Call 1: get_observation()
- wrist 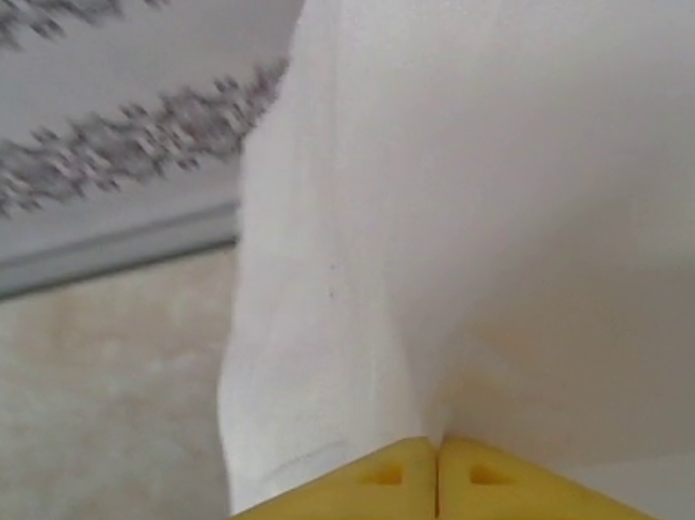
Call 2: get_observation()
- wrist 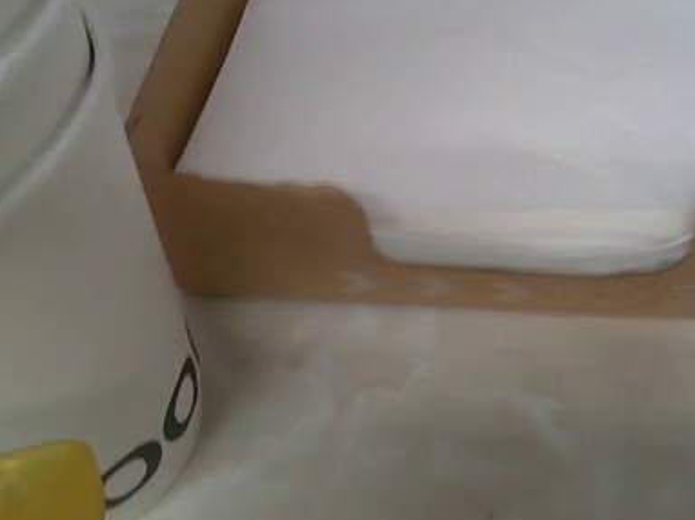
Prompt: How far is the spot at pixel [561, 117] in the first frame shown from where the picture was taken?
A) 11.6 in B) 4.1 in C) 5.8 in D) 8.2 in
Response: C) 5.8 in

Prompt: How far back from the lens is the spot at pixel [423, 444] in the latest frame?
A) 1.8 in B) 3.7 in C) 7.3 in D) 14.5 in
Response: C) 7.3 in

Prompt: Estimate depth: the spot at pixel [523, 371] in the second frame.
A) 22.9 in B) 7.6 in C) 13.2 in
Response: B) 7.6 in

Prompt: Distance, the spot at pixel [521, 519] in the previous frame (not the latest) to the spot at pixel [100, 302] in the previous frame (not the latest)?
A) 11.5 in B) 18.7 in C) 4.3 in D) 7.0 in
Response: B) 18.7 in

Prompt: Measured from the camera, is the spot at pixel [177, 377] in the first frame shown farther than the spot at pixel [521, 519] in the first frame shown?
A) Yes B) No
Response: A) Yes

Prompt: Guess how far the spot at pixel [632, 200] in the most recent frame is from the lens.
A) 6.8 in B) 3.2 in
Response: A) 6.8 in

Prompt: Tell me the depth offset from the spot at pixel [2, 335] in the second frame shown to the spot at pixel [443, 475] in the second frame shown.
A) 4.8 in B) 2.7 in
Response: B) 2.7 in

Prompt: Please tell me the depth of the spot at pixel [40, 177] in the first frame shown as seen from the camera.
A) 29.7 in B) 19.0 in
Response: B) 19.0 in

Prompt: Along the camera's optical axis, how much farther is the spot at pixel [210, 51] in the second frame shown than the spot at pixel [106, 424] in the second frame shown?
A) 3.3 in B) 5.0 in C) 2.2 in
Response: A) 3.3 in

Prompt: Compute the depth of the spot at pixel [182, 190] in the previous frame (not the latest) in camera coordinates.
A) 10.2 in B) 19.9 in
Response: B) 19.9 in

